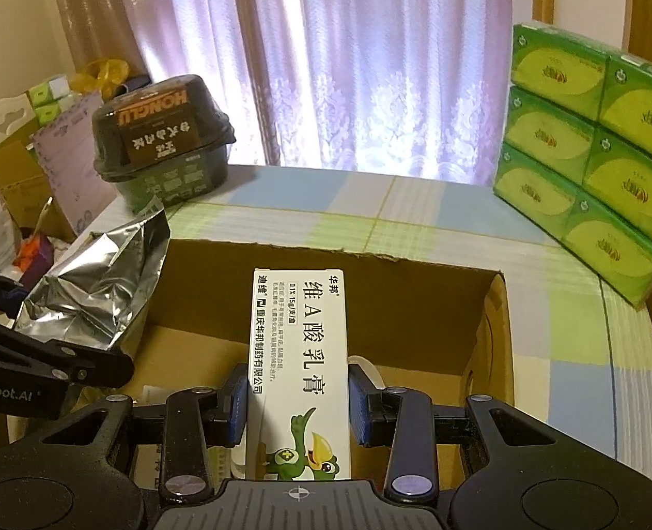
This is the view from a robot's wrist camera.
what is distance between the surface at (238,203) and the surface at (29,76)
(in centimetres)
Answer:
around 173.4 centimetres
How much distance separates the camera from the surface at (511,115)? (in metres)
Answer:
around 0.478 metres
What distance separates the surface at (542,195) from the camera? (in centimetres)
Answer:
around 48.0 centimetres
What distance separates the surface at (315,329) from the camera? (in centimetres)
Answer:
around 12.7 centimetres
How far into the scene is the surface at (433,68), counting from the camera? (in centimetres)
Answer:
around 126.0 centimetres
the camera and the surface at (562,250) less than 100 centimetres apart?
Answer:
yes
